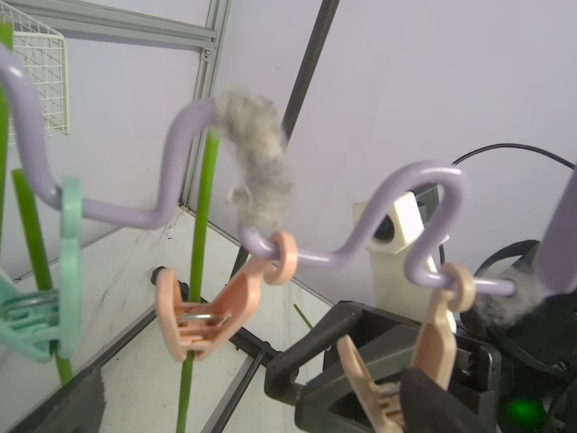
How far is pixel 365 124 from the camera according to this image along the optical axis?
603 mm

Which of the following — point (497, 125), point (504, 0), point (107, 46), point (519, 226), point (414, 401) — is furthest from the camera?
point (519, 226)

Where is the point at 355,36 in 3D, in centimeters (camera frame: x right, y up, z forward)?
(11.7, 30.5, 55.8)

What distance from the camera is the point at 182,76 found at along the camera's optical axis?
626 mm

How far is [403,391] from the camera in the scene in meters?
0.10

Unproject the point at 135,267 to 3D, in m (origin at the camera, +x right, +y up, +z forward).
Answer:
(-0.309, -0.096, 0.566)

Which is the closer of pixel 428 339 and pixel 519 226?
pixel 428 339

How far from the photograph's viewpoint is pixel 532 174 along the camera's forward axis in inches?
21.33

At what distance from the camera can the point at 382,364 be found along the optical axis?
0.506ft

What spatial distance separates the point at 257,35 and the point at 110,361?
62.3cm

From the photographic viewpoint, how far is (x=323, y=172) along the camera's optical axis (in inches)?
26.33

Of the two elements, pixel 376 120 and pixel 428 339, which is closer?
pixel 428 339

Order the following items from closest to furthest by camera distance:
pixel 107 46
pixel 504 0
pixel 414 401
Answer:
pixel 414 401 → pixel 107 46 → pixel 504 0

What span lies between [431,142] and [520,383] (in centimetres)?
43.1

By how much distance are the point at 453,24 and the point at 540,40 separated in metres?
0.12

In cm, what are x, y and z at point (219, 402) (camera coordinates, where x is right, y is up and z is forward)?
(-10.6, -26.2, 44.1)

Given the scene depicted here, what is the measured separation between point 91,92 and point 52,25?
0.12 m

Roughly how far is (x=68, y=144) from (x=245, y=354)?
0.45 meters

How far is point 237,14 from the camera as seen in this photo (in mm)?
617

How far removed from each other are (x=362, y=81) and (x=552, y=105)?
0.28 metres

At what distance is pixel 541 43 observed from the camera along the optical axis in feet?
1.58

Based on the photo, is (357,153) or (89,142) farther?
(357,153)

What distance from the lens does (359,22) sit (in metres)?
0.55
